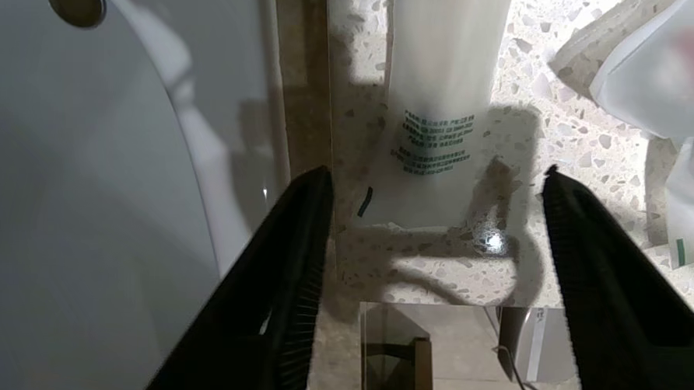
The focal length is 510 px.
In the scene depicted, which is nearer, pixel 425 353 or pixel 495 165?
pixel 495 165

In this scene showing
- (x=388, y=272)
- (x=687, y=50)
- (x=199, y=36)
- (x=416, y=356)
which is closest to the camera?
(x=687, y=50)

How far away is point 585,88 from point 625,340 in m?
0.083

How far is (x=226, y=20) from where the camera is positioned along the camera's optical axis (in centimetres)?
36.2

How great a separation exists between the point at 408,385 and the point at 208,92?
0.981 m

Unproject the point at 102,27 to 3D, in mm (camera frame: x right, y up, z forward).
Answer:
(-321, 222, 712)

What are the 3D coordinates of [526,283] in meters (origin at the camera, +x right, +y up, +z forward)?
(0.064, -0.032, 0.174)

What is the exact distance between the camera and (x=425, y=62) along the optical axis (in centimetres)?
13.3

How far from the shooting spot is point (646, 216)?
0.156 m

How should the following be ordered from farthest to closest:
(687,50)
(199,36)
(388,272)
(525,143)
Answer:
(199,36), (388,272), (525,143), (687,50)

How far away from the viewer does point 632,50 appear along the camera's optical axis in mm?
121

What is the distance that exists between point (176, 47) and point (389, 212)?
27.9 centimetres

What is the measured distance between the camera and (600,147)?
149mm

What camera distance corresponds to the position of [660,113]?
0.407 feet

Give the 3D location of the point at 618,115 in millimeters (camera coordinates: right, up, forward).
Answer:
(71, 21, 125)

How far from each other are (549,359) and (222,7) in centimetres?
91.9

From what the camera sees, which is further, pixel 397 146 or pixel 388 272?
pixel 388 272

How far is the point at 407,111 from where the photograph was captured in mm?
138

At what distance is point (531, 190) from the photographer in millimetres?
158

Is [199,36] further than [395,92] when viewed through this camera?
Yes

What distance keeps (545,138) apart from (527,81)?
1.9 centimetres

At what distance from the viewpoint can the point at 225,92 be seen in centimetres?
38.5

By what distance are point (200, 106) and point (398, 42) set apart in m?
0.283
